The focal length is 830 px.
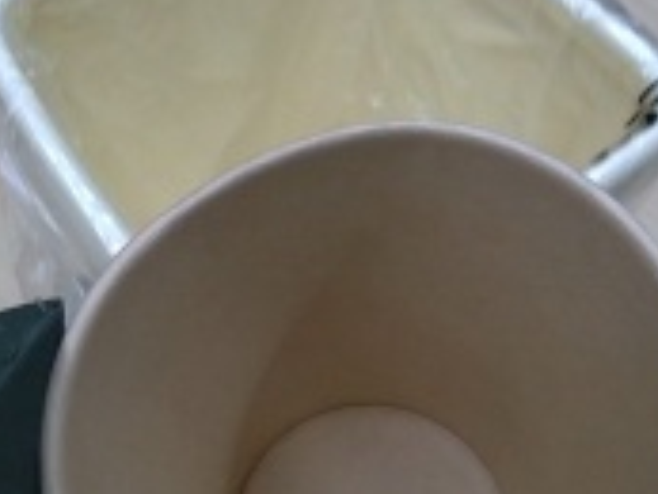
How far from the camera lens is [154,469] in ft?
0.33

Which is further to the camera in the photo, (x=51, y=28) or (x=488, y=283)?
(x=51, y=28)

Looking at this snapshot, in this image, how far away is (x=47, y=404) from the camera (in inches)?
3.24

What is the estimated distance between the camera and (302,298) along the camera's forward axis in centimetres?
11.8

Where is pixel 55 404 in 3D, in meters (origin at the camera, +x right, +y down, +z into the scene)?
(-0.028, 0.016, 0.082)

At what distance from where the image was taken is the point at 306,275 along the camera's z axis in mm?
113

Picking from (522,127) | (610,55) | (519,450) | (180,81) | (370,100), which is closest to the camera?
(519,450)

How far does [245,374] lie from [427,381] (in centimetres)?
3.6

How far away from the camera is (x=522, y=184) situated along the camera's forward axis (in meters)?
0.09

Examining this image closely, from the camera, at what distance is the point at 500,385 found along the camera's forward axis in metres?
0.13

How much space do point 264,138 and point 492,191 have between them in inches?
10.69

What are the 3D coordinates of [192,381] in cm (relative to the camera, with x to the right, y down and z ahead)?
(-1.8, 1.8, 10.9)

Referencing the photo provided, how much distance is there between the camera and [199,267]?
0.10m

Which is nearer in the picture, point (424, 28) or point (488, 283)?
point (488, 283)

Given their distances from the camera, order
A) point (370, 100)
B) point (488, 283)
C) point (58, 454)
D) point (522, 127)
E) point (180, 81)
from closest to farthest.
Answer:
point (58, 454) < point (488, 283) < point (522, 127) < point (180, 81) < point (370, 100)

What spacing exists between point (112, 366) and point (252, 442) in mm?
60

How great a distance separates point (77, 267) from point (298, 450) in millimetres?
90

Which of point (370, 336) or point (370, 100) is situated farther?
point (370, 100)

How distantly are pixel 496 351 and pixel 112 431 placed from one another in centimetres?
5.7

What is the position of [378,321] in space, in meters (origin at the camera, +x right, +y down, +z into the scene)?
(0.008, 0.012, 0.129)

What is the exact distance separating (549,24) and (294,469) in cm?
16.8

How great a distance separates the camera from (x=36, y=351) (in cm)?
8.3

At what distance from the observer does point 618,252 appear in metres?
0.09
